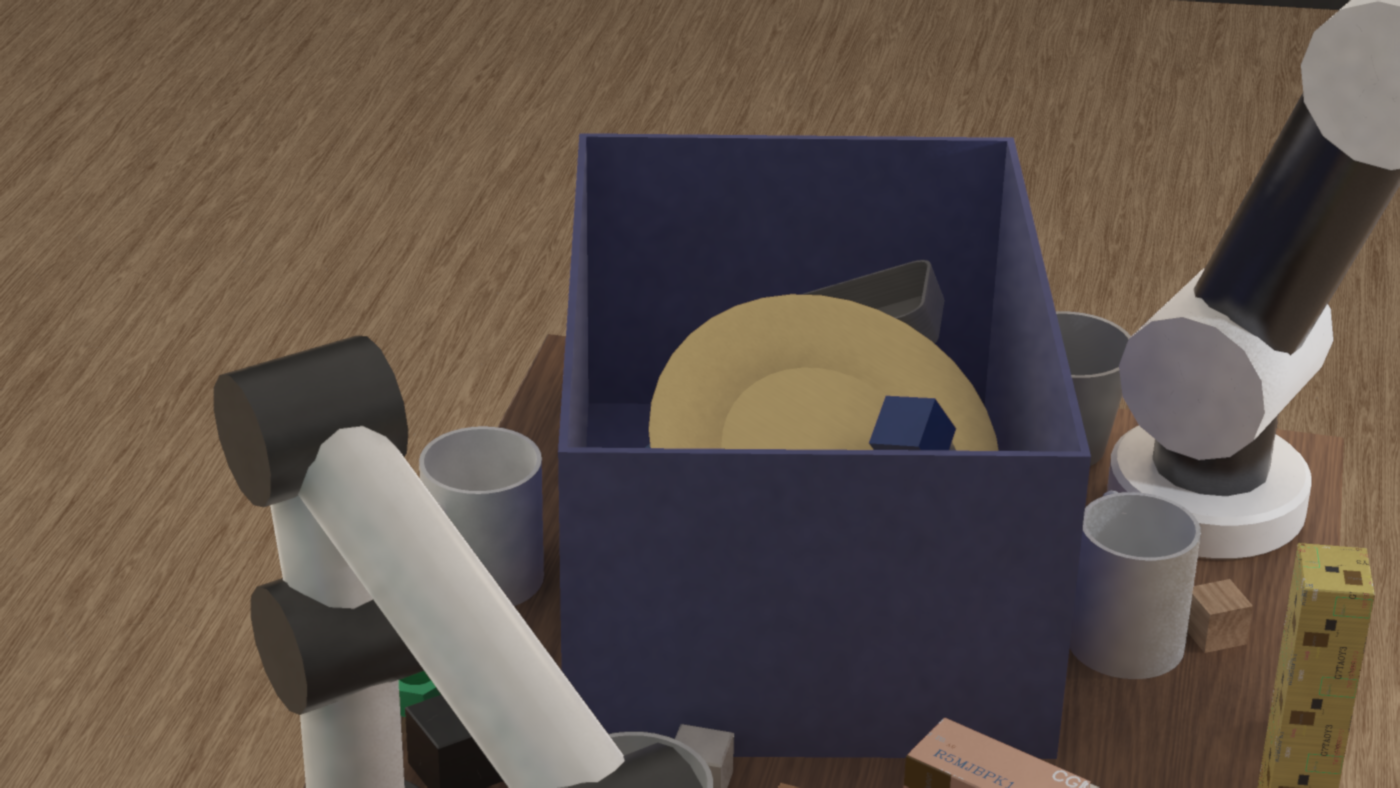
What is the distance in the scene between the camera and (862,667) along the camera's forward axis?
157.3cm

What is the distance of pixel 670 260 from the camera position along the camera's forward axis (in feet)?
6.16

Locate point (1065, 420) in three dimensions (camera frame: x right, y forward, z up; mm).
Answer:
(215, 1557, -16)

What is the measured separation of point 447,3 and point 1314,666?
2768 millimetres

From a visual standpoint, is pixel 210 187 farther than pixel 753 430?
Yes

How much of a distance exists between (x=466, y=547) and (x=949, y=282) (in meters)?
0.64

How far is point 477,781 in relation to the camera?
5.161 feet

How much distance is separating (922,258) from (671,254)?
0.18 meters

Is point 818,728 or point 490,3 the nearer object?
point 818,728

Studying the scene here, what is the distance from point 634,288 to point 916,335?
0.25 m

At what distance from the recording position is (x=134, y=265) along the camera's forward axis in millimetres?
3334

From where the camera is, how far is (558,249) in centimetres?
338.6

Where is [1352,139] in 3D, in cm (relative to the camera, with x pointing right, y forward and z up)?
(38.8, 157.6, 15.1)

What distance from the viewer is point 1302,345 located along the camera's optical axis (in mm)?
1750

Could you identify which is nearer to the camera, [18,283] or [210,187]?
[18,283]

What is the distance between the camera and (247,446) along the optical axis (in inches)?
53.54

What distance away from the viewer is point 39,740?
8.357ft
